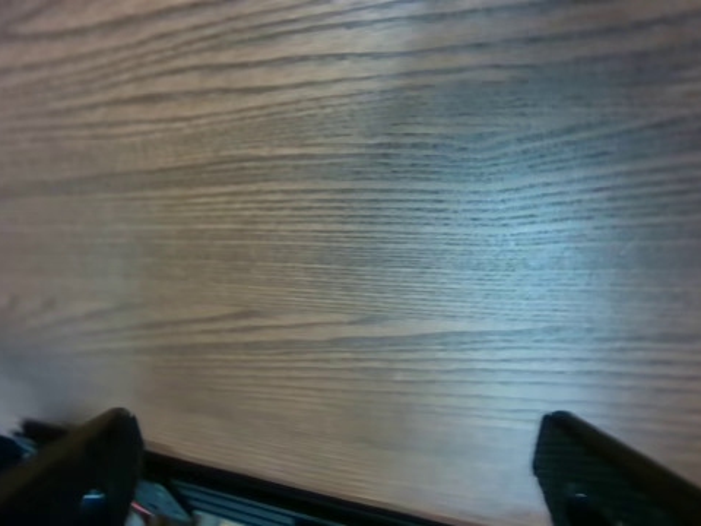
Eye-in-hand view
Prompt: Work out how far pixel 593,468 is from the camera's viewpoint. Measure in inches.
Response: 3.0 in

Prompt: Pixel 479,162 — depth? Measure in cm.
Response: 17.2 cm

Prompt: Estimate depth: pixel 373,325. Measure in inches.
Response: 9.6 in

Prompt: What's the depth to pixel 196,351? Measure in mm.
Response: 318 mm

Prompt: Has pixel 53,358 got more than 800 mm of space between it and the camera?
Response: no

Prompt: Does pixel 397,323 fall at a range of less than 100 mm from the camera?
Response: no

